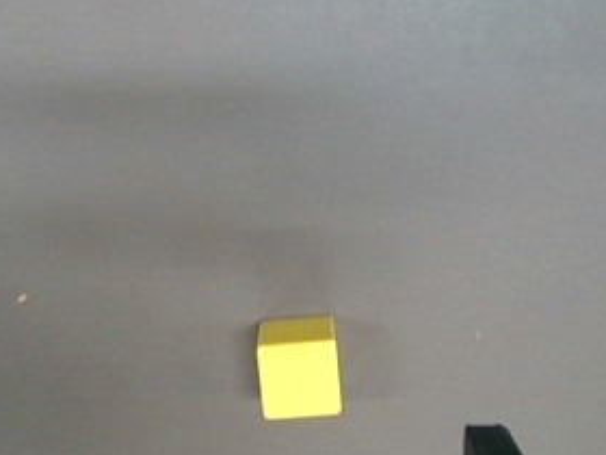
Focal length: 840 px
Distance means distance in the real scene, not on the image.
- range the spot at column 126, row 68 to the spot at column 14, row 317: 19.0 centimeters
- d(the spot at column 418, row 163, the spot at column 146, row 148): 18.1 centimeters
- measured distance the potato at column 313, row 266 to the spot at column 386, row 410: Not in this picture
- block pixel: column 299, row 367
